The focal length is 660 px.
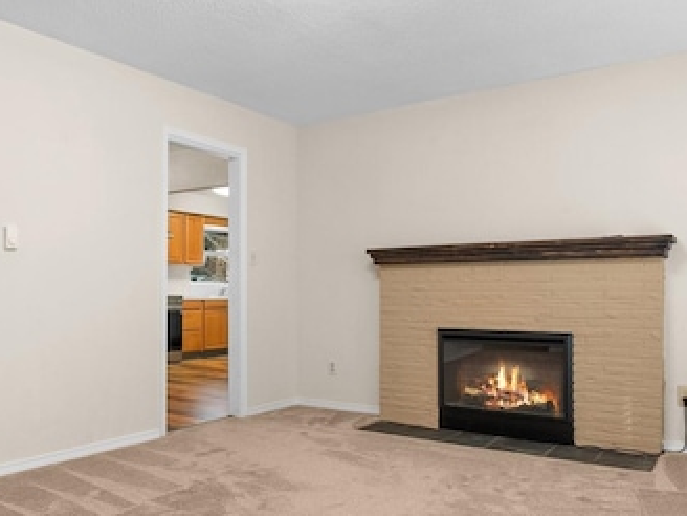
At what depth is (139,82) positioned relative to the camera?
4208mm

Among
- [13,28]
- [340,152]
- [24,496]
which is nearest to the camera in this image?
[24,496]

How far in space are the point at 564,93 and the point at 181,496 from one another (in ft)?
11.7

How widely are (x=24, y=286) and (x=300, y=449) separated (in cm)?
189

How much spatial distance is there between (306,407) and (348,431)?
0.94 meters

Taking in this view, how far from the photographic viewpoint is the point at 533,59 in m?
4.36

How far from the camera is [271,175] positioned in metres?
5.45

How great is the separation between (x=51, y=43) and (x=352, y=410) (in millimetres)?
3496

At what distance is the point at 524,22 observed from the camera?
12.3 ft

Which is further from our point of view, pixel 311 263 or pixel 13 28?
pixel 311 263

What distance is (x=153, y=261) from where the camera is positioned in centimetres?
425

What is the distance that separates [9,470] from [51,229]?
1.33 metres

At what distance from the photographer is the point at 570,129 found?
470cm

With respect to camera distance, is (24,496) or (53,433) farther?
(53,433)

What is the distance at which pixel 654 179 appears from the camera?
4.44 meters

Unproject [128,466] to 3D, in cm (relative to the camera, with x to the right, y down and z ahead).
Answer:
(-117, 114, 345)

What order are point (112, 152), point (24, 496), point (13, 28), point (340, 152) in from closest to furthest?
point (24, 496) < point (13, 28) < point (112, 152) < point (340, 152)

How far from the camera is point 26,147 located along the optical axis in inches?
135

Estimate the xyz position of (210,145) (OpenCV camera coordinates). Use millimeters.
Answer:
(-994, -826, 4816)

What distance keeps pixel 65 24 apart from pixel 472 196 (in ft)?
9.87

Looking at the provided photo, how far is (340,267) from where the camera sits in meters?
5.54

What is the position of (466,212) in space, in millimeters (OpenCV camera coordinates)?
(861, -324, 5054)

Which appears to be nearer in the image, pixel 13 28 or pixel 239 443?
pixel 13 28
